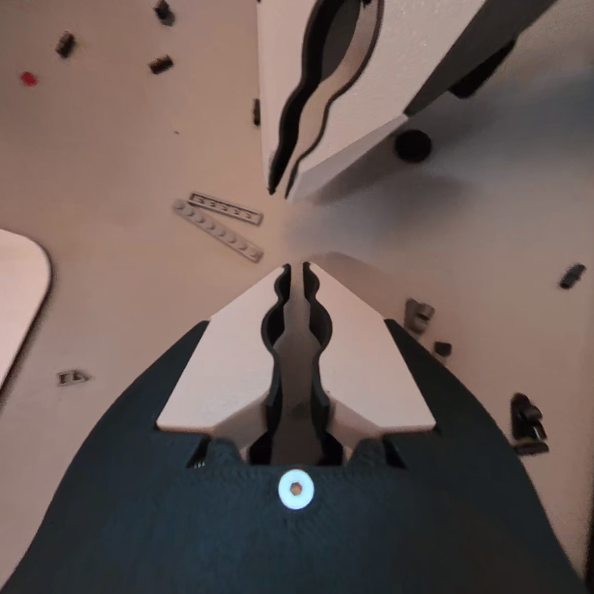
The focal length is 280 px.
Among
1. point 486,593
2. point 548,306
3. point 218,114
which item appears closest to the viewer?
point 486,593

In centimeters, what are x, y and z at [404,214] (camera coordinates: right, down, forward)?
(6.8, -5.1, 17.4)

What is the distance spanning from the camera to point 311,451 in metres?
0.15

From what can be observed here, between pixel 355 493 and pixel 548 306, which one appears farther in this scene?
pixel 548 306

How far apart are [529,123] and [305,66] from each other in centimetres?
17.7

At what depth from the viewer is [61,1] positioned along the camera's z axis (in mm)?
207

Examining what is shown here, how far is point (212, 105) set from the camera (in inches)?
7.48

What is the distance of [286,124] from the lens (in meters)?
0.11

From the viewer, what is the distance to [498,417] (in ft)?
0.50

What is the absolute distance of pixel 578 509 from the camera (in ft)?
0.47

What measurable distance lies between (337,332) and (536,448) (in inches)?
5.55

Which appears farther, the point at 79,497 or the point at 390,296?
the point at 390,296

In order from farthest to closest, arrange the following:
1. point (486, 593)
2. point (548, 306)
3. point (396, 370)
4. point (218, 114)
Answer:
point (218, 114) → point (548, 306) → point (396, 370) → point (486, 593)

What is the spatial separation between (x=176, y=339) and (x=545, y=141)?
264mm

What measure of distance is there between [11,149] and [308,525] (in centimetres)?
27.6

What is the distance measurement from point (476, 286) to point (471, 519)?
0.15 meters

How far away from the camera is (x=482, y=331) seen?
160 mm

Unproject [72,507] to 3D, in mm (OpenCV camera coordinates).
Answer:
(-40, 38, 51)

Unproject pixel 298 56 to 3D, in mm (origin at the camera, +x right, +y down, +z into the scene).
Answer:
(1, -81, 94)

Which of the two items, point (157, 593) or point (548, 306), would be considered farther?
point (548, 306)

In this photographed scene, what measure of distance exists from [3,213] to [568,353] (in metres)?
0.35

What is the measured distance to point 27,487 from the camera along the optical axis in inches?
6.04

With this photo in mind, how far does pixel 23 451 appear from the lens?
0.16m
